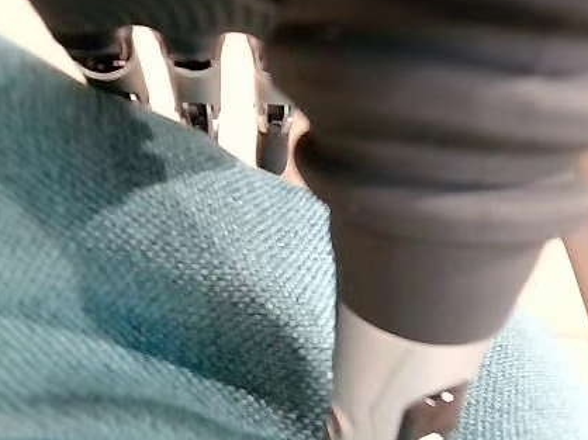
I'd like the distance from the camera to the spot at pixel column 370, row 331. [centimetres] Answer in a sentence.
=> Seen from the camera, the spot at pixel column 370, row 331 lies at a depth of 7.1 cm.
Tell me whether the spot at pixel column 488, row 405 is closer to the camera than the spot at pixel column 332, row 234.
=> No
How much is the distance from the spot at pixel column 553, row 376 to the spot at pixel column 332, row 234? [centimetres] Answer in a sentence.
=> distance from the spot at pixel column 553, row 376 to the spot at pixel column 332, row 234 is roughly 8.3 cm
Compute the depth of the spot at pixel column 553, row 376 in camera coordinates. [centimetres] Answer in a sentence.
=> The camera sees the spot at pixel column 553, row 376 at a depth of 11.1 cm.
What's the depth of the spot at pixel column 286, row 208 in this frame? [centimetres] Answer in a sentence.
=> Along the camera's viewing axis, the spot at pixel column 286, row 208 is 10.8 cm out.
